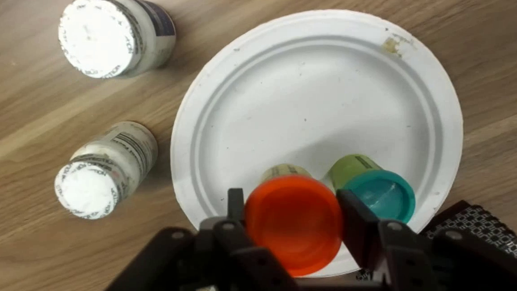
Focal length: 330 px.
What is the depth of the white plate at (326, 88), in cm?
23.7
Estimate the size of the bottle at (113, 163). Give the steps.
Real size ≈ 8.5 cm
Edge pixels: (64, 207), (150, 132)
Size in pixels = √((150 − 64)² + (207 − 132)²) = 114 px
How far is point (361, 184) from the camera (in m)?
0.22
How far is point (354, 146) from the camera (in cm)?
26.3
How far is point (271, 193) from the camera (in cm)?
15.8
